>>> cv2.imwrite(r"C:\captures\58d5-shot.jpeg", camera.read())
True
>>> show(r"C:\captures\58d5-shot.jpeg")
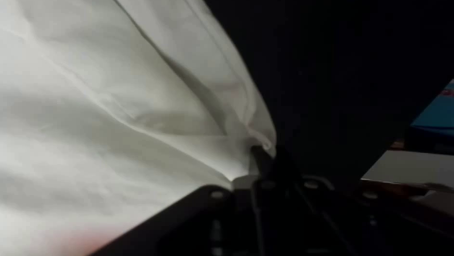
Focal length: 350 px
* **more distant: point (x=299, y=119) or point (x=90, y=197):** point (x=299, y=119)
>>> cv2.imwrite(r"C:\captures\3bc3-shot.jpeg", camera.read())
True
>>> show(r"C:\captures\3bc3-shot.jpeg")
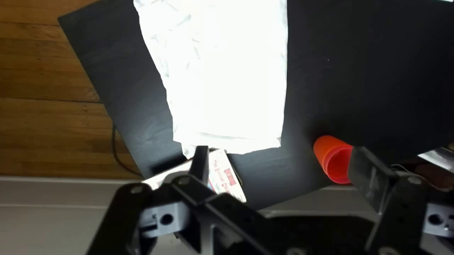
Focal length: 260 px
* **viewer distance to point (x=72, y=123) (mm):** 1059
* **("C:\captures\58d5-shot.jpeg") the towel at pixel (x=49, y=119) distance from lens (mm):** 183
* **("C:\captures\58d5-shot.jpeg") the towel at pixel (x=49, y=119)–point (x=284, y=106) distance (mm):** 177
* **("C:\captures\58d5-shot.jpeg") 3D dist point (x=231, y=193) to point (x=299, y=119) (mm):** 186
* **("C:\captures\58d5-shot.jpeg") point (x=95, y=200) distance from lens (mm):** 198
